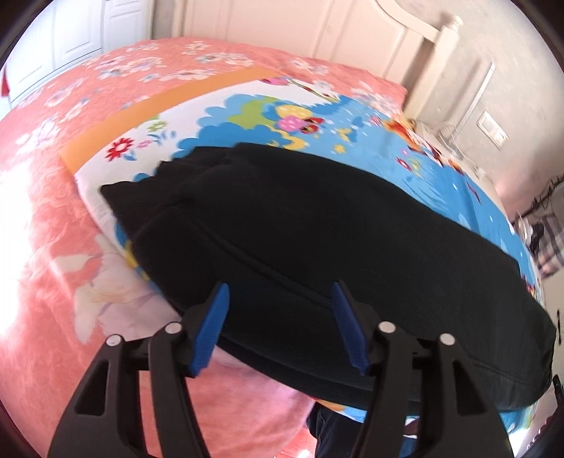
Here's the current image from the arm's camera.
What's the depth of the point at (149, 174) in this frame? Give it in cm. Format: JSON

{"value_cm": 20.1}

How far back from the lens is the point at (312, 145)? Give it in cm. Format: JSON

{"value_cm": 30.2}

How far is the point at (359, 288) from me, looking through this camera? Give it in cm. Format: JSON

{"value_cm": 14.5}

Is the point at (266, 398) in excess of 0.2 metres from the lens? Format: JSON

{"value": false}

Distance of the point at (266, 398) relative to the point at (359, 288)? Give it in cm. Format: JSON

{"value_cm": 11.1}

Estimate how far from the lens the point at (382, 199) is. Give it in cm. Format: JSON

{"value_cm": 19.3}

